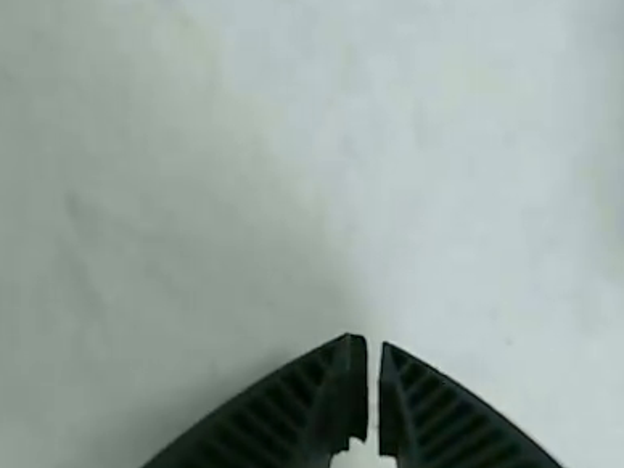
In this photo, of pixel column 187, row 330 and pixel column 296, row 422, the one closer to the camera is pixel column 296, row 422.
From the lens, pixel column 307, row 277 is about 0.136 meters away.
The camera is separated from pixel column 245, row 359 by 0.135 meters.
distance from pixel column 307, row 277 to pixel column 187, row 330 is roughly 0.024 meters
